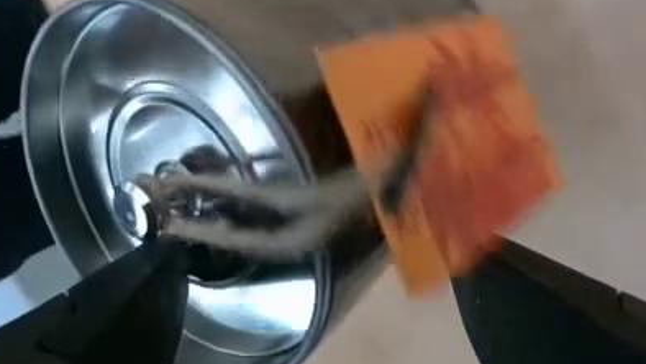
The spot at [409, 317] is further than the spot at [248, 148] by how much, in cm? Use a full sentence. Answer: The spot at [409, 317] sits deeper in the scene than the spot at [248, 148], by 8.1 centimetres.
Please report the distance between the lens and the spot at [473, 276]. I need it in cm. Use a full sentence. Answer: Relative to the camera, the spot at [473, 276] sits at a depth of 9.9 centimetres.
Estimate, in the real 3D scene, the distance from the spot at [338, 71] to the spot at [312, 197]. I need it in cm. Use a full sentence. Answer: Between the spot at [338, 71] and the spot at [312, 197], the distance is 1.9 centimetres.
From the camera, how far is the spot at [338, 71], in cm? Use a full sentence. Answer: The spot at [338, 71] appears at a camera distance of 7.5 centimetres.
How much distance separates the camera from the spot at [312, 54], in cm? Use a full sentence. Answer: Seen from the camera, the spot at [312, 54] lies at a depth of 8.8 centimetres.
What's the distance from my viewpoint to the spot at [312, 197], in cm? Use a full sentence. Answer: The spot at [312, 197] is at a depth of 8.1 centimetres.
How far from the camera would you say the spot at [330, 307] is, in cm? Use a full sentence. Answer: The camera is separated from the spot at [330, 307] by 9.0 centimetres.
